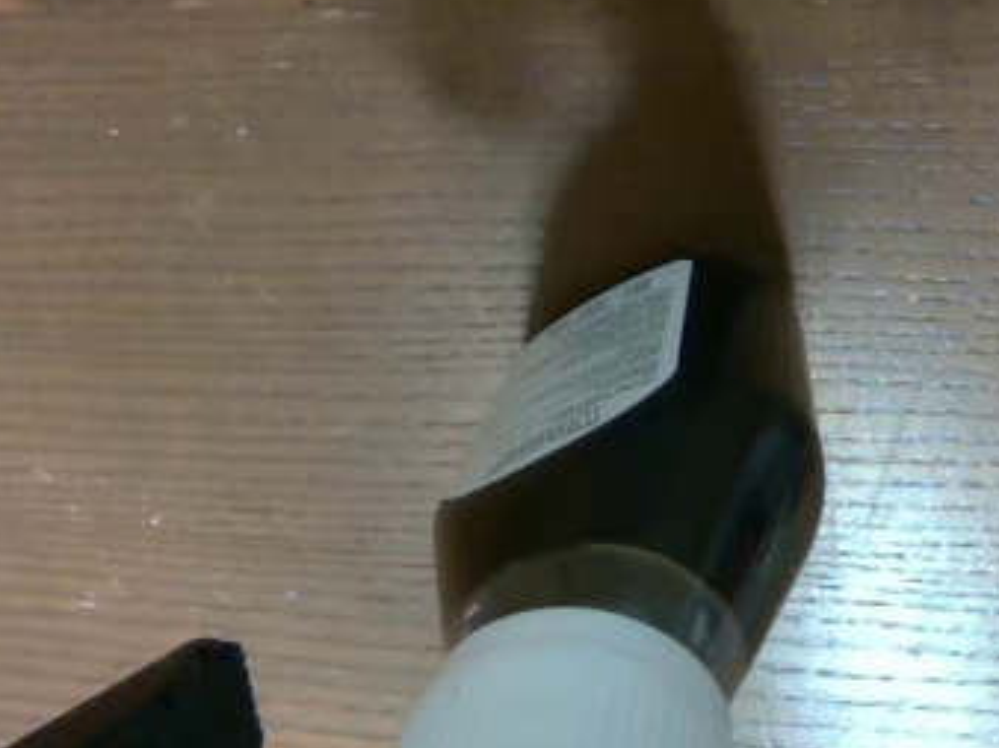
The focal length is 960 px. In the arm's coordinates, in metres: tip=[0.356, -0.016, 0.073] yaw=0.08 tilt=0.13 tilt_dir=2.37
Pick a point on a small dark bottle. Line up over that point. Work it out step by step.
Small dark bottle: pixel (639, 450)
Spot straight below the gripper: (682, 367)
Offset right in the picture: about -0.002 m
Offset up in the picture: about 0.018 m (measured parallel to the ground, though from here the point appears below the landing spot)
Picture right, in the arm's axes = (cos(yaw), sin(yaw)) = (cos(0.08), sin(0.08)) = (0.997, 0.080)
Picture up, in the arm's axes = (-sin(yaw), cos(yaw)) = (-0.080, 0.997)
Move = offset right * picture right + offset up * picture up = -0.002 * (0.997, 0.080) + 0.018 * (-0.080, 0.997) = (-0.003, 0.018) m
Goal = tip + move = (0.356, -0.016) + (-0.003, 0.018) = (0.353, 0.002) m
Distance to move = sqrt((-0.003)^2 + 0.018^2) = 0.018 m
Lined up already (within 0.02 m)? 0.018 < 0.02, so yes
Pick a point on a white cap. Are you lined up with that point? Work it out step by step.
White cap: pixel (566, 743)
Spot straight below the gripper: (682, 367)
Offset right in the picture: about -0.003 m
Offset up in the picture: about 0.012 m (measured parallel to the ground, though from here the point appears below the landing spot)
Picture right, in the arm's axes = (cos(yaw), sin(yaw)) = (cos(0.08), sin(0.08)) = (0.997, 0.080)
Picture up, in the arm's axes = (-sin(yaw), cos(yaw)) = (-0.080, 0.997)
Move = offset right * picture right + offset up * picture up = -0.003 * (0.997, 0.080) + 0.012 * (-0.080, 0.997) = (-0.004, 0.012) m
Goal = tip + move = (0.356, -0.016) + (-0.004, 0.012) = (0.352, -0.004) m
Distance to move = sqrt((-0.004)^2 + 0.012^2) = 0.013 m
Lined up (within 0.02 m)? 0.013 < 0.02, so yes
